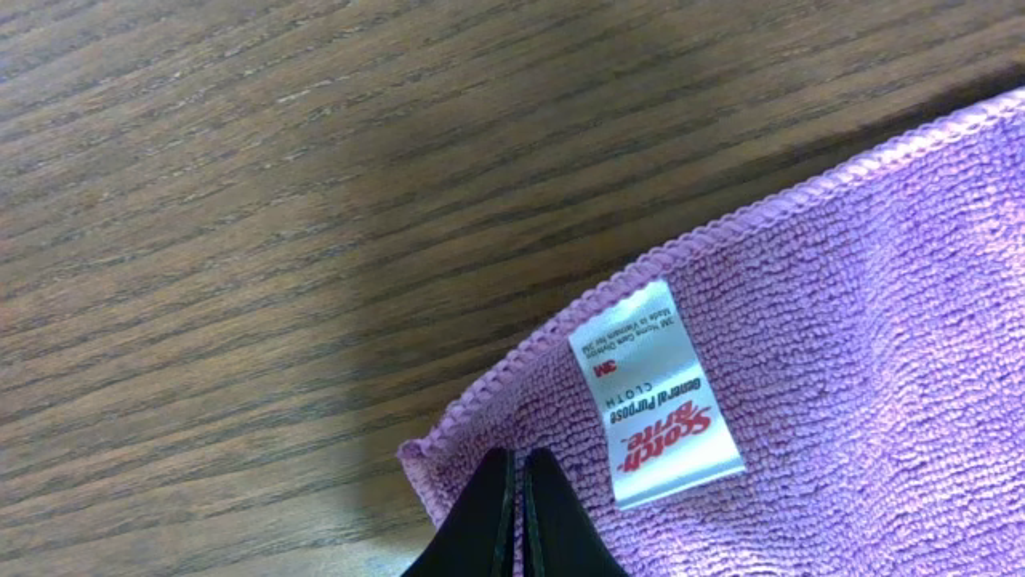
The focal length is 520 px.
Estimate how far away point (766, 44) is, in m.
0.096
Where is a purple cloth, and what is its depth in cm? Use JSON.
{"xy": [849, 287], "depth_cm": 9.3}
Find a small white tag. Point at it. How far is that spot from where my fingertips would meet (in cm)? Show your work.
Where the fingertips would meet: pixel (510, 473), depth ≈ 9.5 cm
Small white tag: pixel (675, 451), depth ≈ 9.7 cm
Forward = object depth - fingertip depth = 9.7 - 9.5 = 0.2 cm
Right of the fingertips ≈ 3.1 cm
Down from the fingertips ≈ -0.4 cm
Total distance = √(forward² + right² + down²) = √(0.2² + 3.1² + (-0.4)²) = 3.1 cm
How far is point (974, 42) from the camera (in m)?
0.093
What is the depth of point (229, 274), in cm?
10.5
